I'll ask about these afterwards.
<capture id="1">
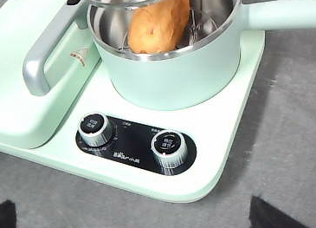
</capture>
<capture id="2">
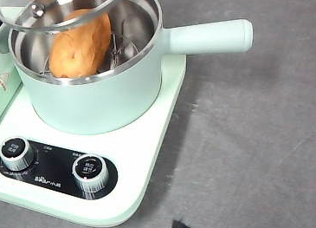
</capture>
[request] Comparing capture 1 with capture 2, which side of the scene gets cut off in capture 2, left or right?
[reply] left
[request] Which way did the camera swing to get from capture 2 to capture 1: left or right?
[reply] left
